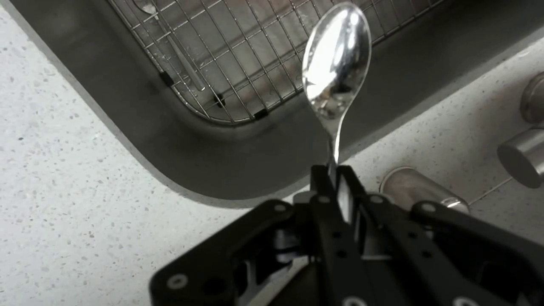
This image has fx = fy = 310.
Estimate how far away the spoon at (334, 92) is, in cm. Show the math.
Actual size ~ 2.7 cm
Edge pixels: (302, 84), (354, 98)
Apparent size = sqrt((354 - 302)**2 + (98 - 84)**2) = 54 px
Depth = focal length * actual size / apparent size = 310 * 2.7 / 54 = 15.5 cm
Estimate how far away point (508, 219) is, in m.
0.358
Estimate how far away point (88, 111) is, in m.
0.231
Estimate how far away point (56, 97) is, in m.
0.224
